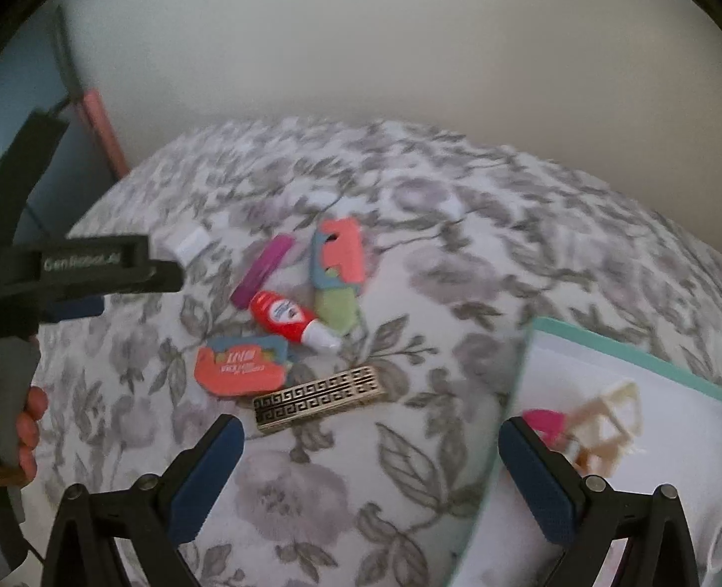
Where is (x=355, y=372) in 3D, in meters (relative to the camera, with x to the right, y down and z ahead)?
(-0.003, 0.047, 0.178)

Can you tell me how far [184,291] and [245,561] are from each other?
235mm

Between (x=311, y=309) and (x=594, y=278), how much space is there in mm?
245

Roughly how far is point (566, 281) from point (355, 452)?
21.1 centimetres

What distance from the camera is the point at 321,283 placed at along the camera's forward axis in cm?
22.1

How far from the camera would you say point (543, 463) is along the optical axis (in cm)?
6.7

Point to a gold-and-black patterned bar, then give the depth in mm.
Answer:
(321, 397), 171 mm

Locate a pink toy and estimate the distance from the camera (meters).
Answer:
(545, 422), 0.121 meters

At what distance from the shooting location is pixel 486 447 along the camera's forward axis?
0.500 ft

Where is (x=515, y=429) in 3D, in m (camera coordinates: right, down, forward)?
(0.052, 0.045, 0.087)

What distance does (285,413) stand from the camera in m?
0.17

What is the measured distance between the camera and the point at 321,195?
0.985 feet

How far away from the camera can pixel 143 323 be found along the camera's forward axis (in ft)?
0.80

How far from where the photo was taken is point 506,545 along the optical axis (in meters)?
0.11

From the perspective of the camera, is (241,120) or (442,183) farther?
(241,120)

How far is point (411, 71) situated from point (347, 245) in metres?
0.36

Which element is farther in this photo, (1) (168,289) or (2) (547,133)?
(2) (547,133)

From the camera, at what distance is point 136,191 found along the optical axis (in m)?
0.46

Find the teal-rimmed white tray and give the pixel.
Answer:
(672, 424)

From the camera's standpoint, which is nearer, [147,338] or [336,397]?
[336,397]
